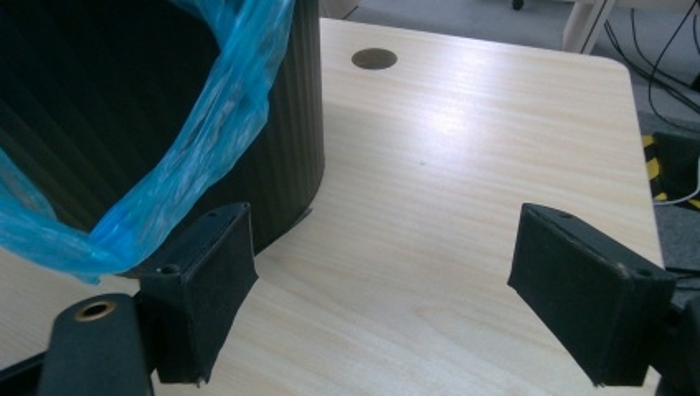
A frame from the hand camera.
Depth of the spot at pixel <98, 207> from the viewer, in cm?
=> That's 16 cm.
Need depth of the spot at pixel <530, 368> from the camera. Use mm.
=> About 179 mm.
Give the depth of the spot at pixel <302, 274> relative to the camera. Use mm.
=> Approximately 218 mm.
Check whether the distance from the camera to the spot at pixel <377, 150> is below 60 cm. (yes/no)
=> Yes
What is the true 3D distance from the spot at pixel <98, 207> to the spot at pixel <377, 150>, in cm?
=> Just about 19 cm.
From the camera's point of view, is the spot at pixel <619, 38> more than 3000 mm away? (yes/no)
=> No
